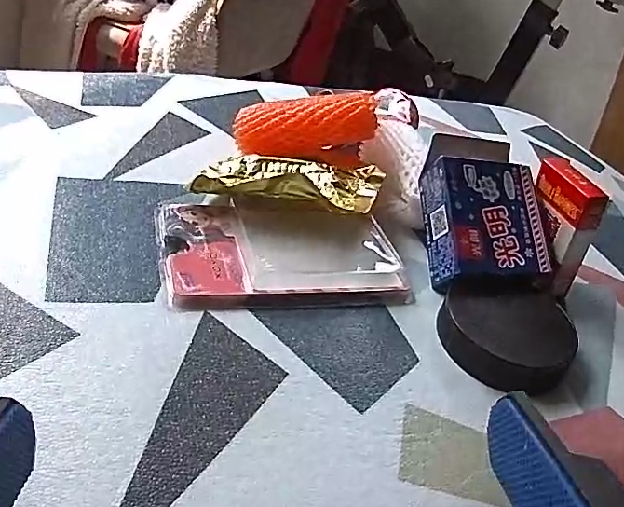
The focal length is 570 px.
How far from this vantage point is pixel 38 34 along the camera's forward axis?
1084 millimetres

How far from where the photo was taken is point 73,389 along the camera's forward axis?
10.11 inches

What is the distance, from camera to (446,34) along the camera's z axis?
1.516 metres

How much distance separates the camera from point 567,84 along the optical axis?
1.350 m

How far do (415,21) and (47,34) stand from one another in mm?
1020

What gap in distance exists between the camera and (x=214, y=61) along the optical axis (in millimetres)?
933

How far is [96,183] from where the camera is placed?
416 mm

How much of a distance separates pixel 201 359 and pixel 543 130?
0.661m

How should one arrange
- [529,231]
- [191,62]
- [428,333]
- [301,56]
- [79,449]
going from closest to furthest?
[79,449]
[428,333]
[529,231]
[191,62]
[301,56]

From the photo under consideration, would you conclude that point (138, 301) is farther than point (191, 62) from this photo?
No

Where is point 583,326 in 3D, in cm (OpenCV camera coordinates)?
(20.0, 5.4, 38.5)

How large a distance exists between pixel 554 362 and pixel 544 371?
0.010 m

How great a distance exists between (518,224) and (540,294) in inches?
2.02

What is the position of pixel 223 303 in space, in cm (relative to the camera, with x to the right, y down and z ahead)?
(-5.2, 2.9, 33.4)

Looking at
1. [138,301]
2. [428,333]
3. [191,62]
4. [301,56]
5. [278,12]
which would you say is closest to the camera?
[138,301]

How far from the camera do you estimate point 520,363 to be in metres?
0.310

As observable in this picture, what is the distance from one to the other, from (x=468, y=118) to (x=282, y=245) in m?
0.450

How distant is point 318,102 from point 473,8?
1217 millimetres

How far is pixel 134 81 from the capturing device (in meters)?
0.606

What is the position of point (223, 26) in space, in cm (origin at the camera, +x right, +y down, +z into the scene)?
(-14.7, -38.8, 92.0)

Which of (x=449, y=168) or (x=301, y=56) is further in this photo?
(x=301, y=56)

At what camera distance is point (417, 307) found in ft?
1.209

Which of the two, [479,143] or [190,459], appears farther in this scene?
[479,143]
